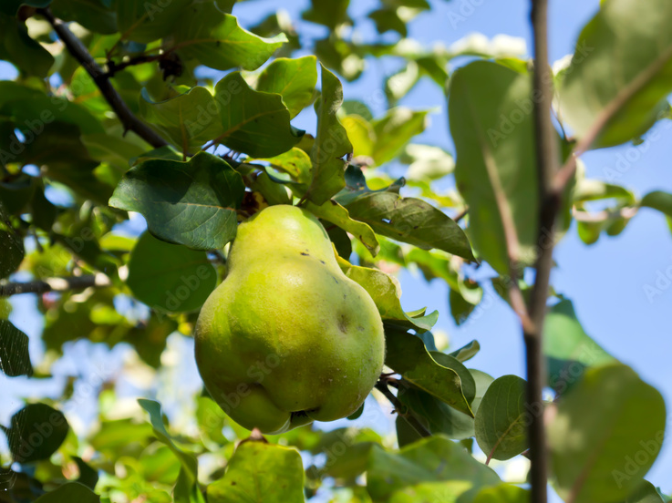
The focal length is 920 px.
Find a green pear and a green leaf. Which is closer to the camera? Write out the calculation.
Green pear: pixel (288, 327), depth ≈ 39.5 cm
Green leaf: pixel (496, 159), depth ≈ 31.3 cm
Compare the depths: 31.3 < 39.5
Answer: green leaf
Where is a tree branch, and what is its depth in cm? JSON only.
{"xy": [103, 81], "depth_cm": 56.7}
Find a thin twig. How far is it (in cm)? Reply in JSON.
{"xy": [44, 284], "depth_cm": 70.7}
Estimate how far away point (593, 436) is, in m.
0.294
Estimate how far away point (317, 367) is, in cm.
39.8
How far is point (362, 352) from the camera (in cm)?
40.9
